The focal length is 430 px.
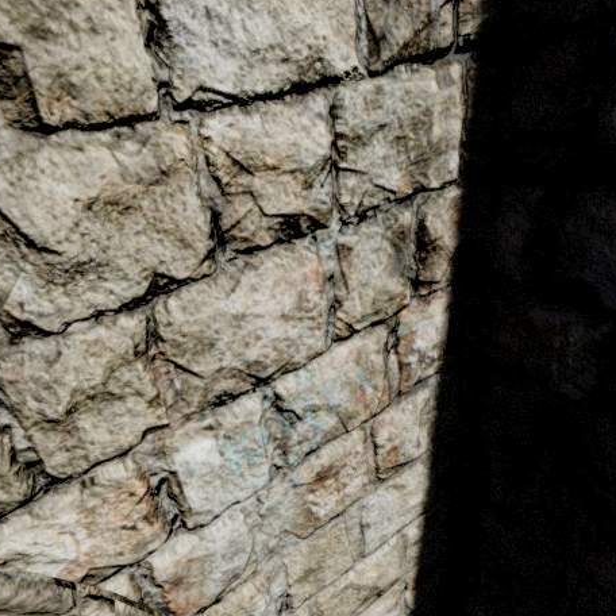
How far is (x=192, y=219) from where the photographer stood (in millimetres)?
1098

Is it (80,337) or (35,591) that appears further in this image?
(35,591)

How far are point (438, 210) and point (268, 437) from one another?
3.38 ft

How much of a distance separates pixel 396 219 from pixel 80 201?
1.02 meters

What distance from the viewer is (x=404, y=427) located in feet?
6.51

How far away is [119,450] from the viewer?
3.84 feet

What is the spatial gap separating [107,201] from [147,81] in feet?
0.92

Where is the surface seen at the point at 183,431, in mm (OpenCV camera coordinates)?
(-385, 378, 1282)

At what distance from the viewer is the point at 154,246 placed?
1060 mm

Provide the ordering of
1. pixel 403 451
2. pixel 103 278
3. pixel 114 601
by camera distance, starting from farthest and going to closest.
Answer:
pixel 403 451 → pixel 114 601 → pixel 103 278

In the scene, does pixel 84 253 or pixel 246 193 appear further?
pixel 246 193

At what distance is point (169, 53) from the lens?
951mm

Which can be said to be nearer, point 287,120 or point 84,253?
point 84,253

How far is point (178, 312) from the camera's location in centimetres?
115

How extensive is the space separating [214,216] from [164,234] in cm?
14

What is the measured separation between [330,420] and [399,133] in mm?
1041

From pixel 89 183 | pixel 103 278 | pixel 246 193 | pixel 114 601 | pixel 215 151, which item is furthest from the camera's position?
pixel 114 601

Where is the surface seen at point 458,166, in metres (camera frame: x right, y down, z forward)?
(0.54, -0.51, 1.65)

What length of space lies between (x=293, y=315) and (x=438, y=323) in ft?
2.50

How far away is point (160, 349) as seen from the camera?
3.78 feet

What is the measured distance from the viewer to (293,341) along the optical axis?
143cm

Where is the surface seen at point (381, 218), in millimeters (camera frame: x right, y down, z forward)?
(241, -302, 1497)

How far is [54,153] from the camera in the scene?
0.87 meters
